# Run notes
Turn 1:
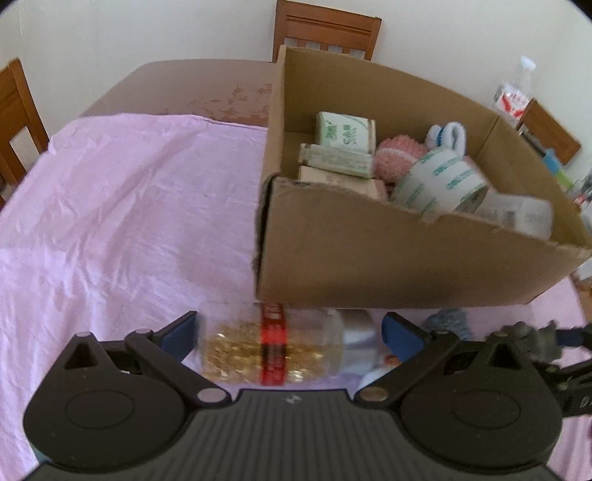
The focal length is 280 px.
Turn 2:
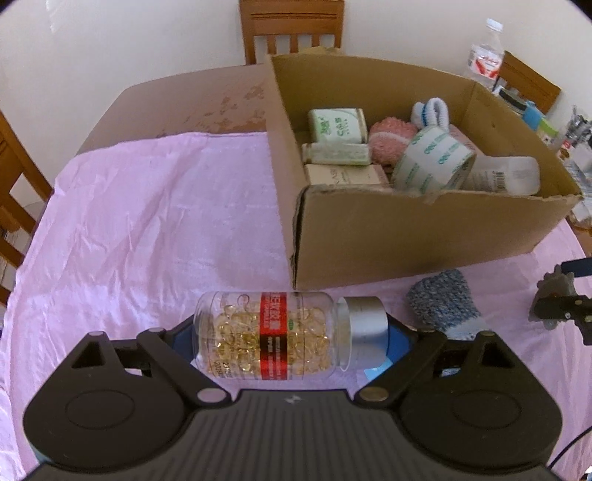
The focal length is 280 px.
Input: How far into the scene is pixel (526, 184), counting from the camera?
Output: It's 20.2 cm away.
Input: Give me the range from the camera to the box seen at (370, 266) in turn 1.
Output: I'd estimate 13.4 cm.
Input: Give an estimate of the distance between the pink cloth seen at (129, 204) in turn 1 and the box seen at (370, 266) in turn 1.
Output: Best guess: 19.6 cm.
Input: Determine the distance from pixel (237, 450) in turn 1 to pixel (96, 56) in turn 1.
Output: 136.2 cm
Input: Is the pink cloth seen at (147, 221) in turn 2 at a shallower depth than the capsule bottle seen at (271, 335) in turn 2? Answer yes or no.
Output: no
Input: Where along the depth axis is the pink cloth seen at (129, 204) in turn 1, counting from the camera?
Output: Close to 20.3 cm.
